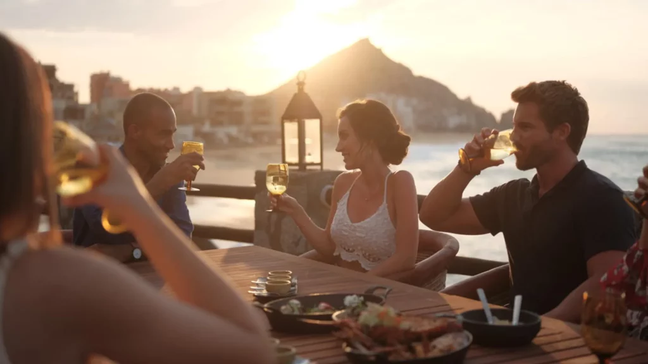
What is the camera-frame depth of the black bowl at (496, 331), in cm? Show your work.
Edge pixels: (462, 326), (541, 326)
True size across the line of sight ≈ 20.7 cm
Size in the image = 541 − 462 = 79 px
Focal length ≈ 690 px
Distance = focal length × true size / size in the image = 690 × 20.7 / 79 = 180.8 cm
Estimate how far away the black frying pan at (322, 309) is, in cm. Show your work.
Edge pixels: (255, 306), (391, 290)
True size across the line of sight ≈ 39.7 cm
Size in the image = √((391 − 255)² + (306 − 290)²) = 137 px
Distance = focal length × true size / size in the image = 690 × 39.7 / 137 = 199.9 cm
